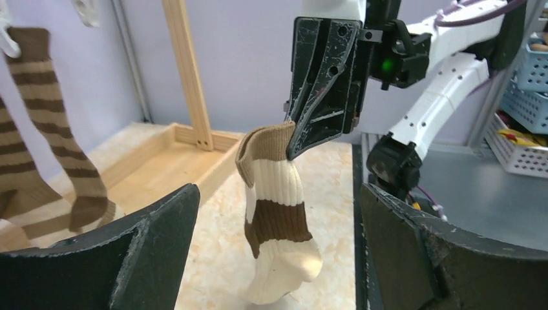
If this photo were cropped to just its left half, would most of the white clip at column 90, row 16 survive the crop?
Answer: yes
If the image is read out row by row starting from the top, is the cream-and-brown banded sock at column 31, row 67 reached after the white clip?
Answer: yes
